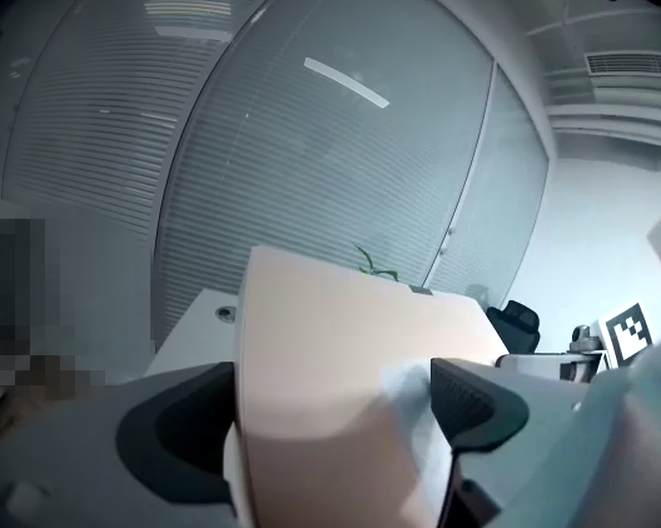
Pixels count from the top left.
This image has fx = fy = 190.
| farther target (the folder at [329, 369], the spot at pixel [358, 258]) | the spot at pixel [358, 258] |
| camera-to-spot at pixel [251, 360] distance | 6 cm |
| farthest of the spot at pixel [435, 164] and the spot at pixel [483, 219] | the spot at pixel [483, 219] |
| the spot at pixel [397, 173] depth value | 65 cm |
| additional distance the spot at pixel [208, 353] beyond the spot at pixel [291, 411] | 21 cm |
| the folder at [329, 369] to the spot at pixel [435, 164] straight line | 87 cm |
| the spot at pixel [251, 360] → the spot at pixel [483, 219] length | 120 cm |
